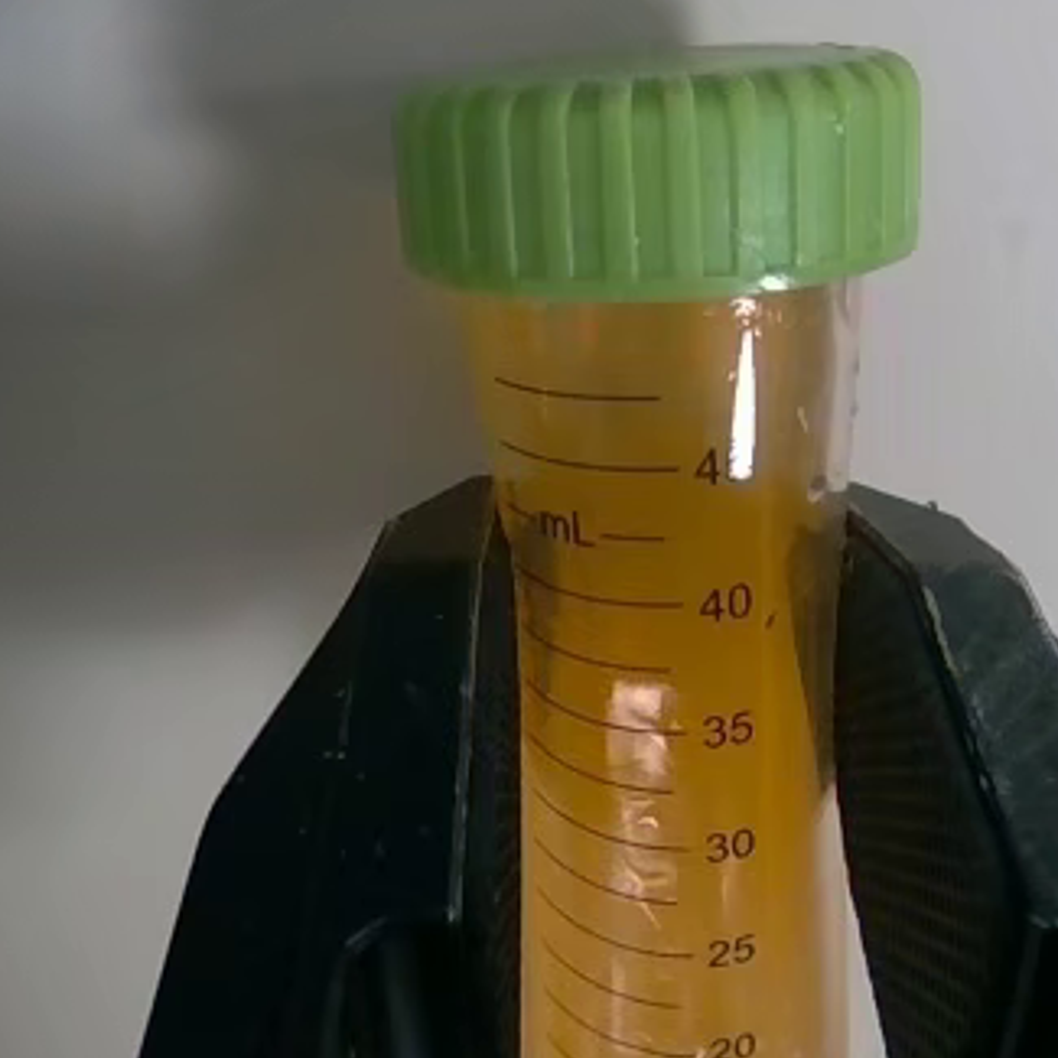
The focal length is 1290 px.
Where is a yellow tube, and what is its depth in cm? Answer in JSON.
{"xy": [665, 437], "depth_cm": 8.3}
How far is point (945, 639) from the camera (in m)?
0.08
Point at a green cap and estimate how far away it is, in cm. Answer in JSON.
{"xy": [711, 170], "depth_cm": 7.6}
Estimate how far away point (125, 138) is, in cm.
9.5
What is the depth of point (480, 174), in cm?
7.9
